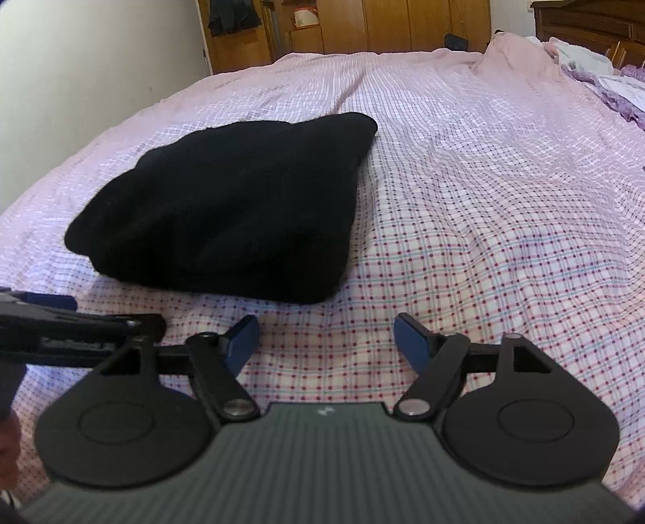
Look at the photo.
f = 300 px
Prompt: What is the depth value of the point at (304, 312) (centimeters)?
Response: The depth is 15.7 cm.

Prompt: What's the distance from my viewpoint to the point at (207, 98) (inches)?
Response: The camera is 29.5 in from the point at (207, 98).

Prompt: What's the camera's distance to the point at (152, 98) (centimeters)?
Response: Roughly 237.2 cm.

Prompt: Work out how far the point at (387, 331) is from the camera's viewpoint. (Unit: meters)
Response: The depth is 0.146 m.

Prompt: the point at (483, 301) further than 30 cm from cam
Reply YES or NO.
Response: NO

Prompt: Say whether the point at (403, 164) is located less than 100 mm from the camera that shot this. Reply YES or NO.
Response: NO

